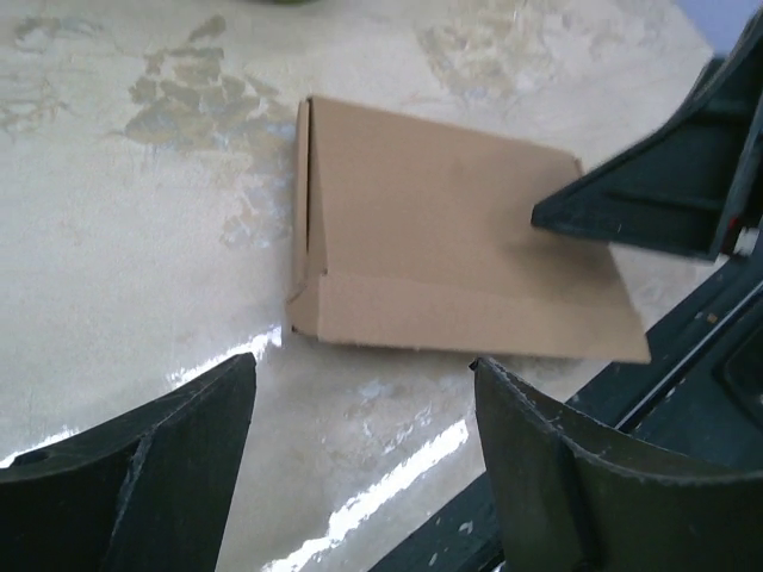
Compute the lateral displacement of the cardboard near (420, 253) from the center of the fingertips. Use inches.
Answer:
Right by 1.0 in
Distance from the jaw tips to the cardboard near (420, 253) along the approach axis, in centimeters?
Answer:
Around 8.8 cm
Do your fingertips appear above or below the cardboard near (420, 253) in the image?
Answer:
Below
